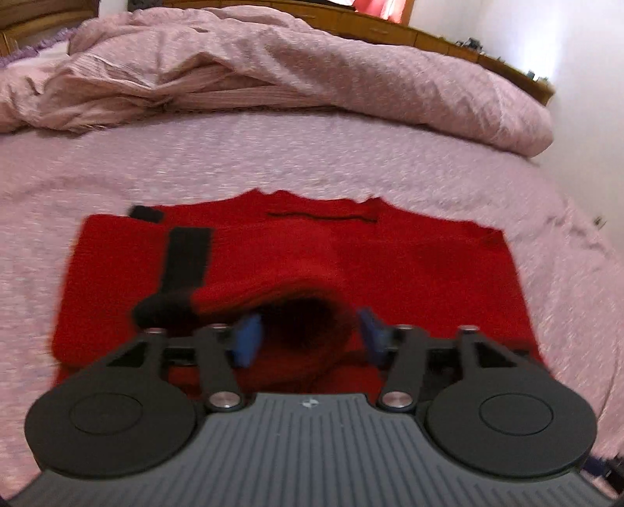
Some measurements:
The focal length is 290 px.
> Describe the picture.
A dark two-fingered gripper is in front of a partly folded red garment with black trim, lying on a bed with pinkish covers and a bunched-up duvet behind it.
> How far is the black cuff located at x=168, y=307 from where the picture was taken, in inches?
5.4 in
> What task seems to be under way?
A garment laid on a bed seems to be getting folded.
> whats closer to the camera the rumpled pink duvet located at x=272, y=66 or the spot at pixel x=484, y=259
the spot at pixel x=484, y=259
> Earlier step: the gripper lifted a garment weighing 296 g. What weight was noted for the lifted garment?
The noted weight was 296 g.
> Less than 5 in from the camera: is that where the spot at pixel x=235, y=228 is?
no
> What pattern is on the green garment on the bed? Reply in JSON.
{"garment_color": "red", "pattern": "none visible", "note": "The garment on the bed is red, not green."}
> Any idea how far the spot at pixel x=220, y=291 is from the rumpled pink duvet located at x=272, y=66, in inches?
18.6 in
